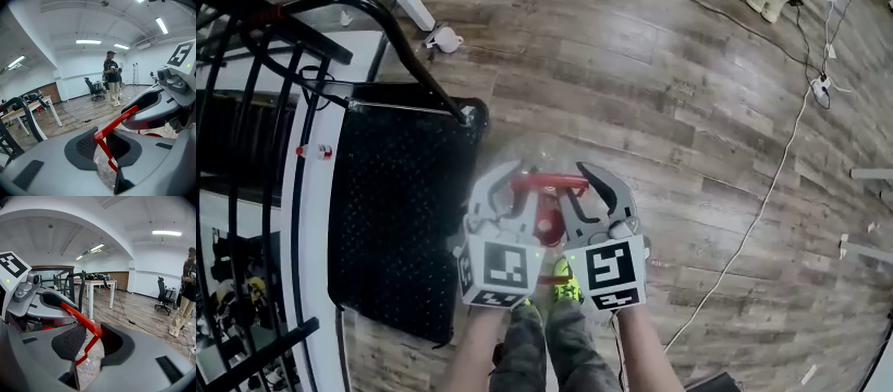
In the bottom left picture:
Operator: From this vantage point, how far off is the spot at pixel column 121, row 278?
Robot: 4.09 m
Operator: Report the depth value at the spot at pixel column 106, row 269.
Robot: 4.76 m
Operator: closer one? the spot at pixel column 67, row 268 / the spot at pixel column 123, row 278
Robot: the spot at pixel column 67, row 268
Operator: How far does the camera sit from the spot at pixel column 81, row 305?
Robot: 0.44 m
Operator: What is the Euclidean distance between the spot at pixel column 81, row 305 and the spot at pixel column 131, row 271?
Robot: 3.99 m
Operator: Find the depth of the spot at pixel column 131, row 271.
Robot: 3.34 m
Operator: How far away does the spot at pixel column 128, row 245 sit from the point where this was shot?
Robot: 2.15 m
